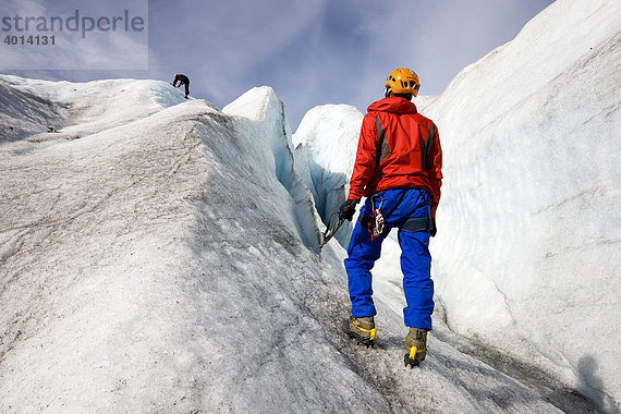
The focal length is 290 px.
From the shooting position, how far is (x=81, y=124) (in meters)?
10.3

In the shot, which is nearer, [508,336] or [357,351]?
[357,351]

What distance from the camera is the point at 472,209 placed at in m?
6.01

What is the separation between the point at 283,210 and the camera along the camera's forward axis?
5235mm

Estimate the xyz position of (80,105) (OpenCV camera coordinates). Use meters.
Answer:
(-10.41, -4.61, 13.28)

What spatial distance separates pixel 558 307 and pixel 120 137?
6.38 m

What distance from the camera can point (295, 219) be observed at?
607 cm

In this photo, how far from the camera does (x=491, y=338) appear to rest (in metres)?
4.25

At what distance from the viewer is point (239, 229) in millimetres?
3106

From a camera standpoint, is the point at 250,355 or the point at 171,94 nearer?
the point at 250,355

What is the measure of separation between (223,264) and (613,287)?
403 centimetres

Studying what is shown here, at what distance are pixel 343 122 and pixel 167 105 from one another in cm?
976

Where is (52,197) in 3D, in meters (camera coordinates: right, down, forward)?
(-2.66, -0.10, 3.03)

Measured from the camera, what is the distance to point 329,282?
3.34 meters

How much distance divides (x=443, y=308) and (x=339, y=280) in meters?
3.17

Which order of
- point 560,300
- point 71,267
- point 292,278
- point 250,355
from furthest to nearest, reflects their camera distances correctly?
point 560,300 → point 292,278 → point 71,267 → point 250,355

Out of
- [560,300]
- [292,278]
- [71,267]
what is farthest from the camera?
[560,300]

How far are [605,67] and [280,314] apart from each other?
5035mm

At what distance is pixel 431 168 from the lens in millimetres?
2579

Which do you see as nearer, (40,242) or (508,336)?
(40,242)

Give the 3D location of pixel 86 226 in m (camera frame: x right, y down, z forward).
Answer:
(-2.06, 0.17, 2.71)

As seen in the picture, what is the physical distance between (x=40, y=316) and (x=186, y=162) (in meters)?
2.16

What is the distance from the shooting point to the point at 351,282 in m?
2.57
